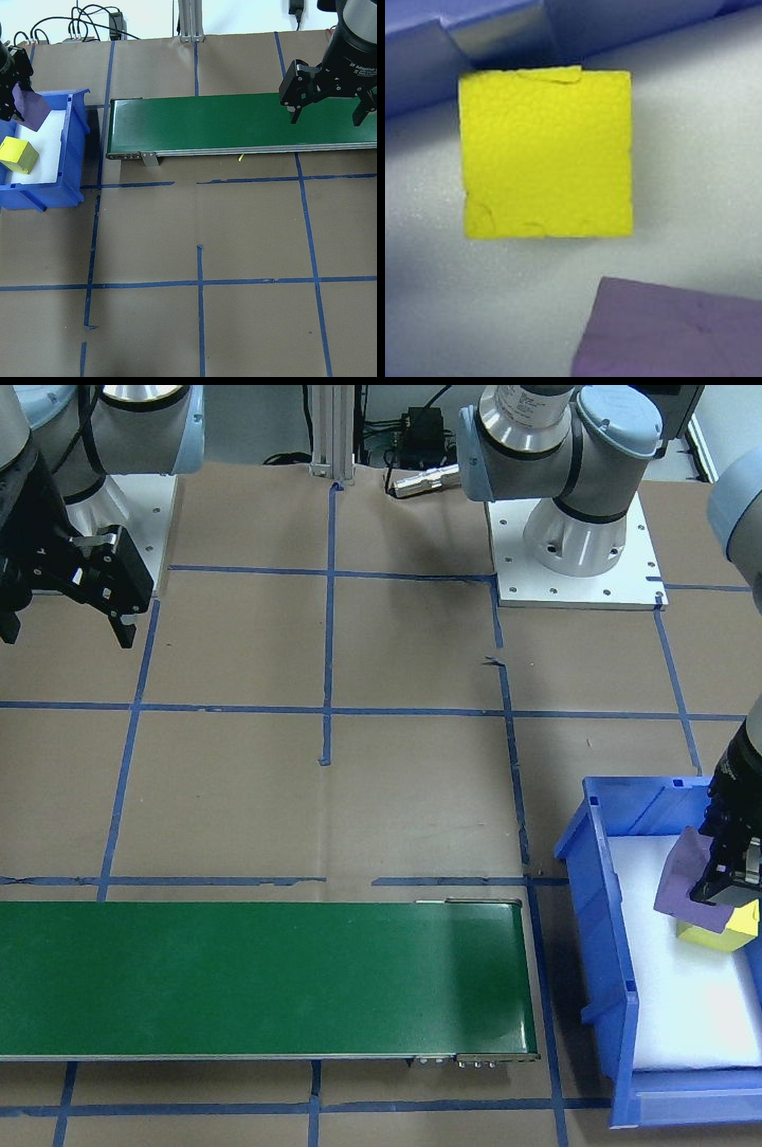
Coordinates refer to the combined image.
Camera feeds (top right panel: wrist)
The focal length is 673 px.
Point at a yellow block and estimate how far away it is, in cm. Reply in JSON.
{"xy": [547, 152], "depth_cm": 23.8}
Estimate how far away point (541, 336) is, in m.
0.304
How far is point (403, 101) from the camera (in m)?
0.267
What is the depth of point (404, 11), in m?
0.187
